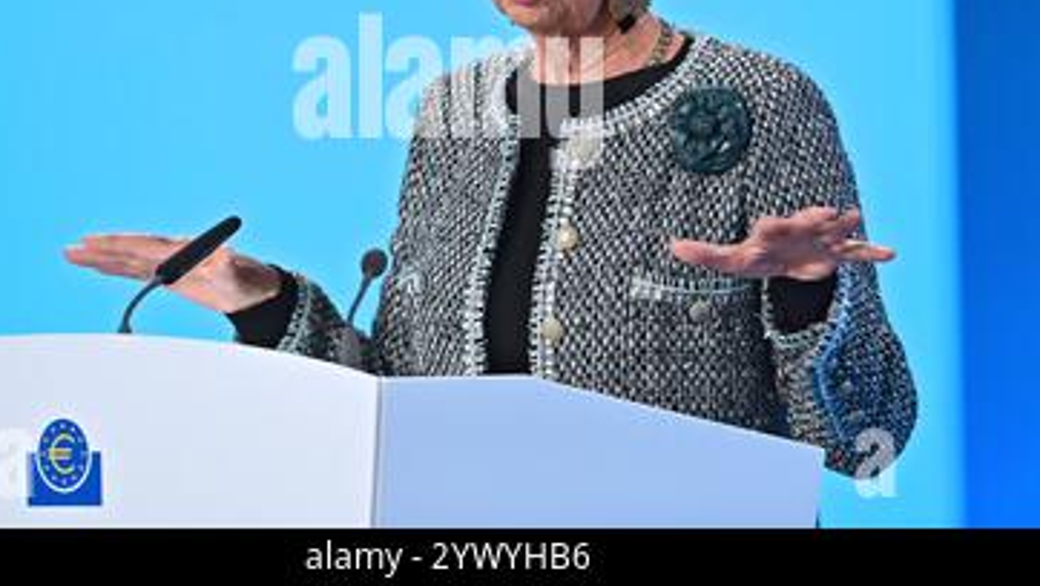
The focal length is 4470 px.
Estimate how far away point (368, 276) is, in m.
4.273
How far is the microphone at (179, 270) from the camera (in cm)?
405.5
